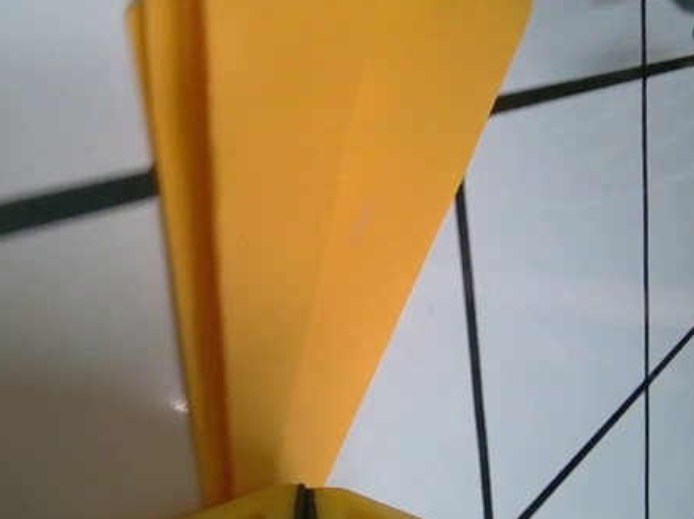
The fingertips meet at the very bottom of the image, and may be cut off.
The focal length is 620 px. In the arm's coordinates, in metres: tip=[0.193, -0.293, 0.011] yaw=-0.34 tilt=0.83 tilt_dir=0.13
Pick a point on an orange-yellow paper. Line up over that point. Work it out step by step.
Orange-yellow paper: at (324, 47)
Where the gripper would land: (282, 503)
Gap right in the image ≈ 0.007 m
Gap up in the image ≈ 0.070 m
Image right, in the arm's axes = (cos(yaw), sin(yaw)) = (cos(-0.34), sin(-0.34)) = (0.943, -0.333)
Image up, in the arm's axes = (-sin(yaw), cos(yaw)) = (0.333, 0.943)
Move = gap right × image right + gap up × image up = 0.007 × (0.943, -0.333) + 0.070 × (0.333, 0.943) = (0.030, 0.064) m
New position = tip + move = (0.193, -0.293) + (0.030, 0.064) = (0.223, -0.229) m
Length of the move = √(0.030² + 0.064²) = 0.071 m
Already lined up (within 0.02 m)? 0.071 ≥ 0.02, so no
